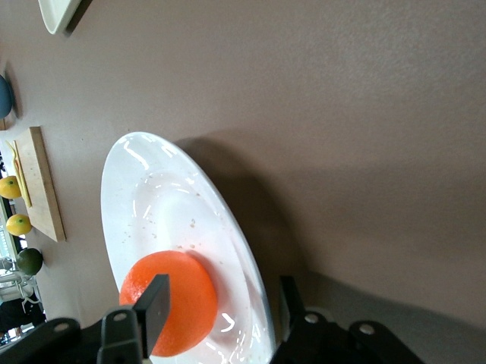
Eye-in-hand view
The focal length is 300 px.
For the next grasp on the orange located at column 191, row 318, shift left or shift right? The lateral correction needed for the orange located at column 191, row 318 is to the left.
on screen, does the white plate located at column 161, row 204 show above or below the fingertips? In the shot, the white plate located at column 161, row 204 is above the fingertips.
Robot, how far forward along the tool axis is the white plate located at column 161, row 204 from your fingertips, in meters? In the pointing direction, the distance still to close between the jaws and the white plate located at column 161, row 204 is 0.095 m.
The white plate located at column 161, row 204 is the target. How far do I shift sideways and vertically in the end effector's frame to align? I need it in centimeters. Aligning the claw with the white plate located at column 161, row 204 in the gripper's own frame takes 6.1 cm left and 3.1 cm up.
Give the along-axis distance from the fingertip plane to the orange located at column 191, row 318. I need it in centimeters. Only counting the approach direction, the orange located at column 191, row 318 is forward of the fingertip plane by 2.9 cm.
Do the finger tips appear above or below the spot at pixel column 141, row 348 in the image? The finger tips appear above the spot at pixel column 141, row 348 in the image.
